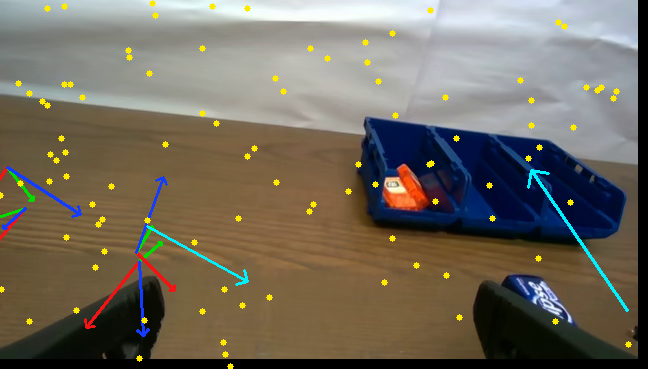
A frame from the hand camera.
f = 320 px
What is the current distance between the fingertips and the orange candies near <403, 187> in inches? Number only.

13.5

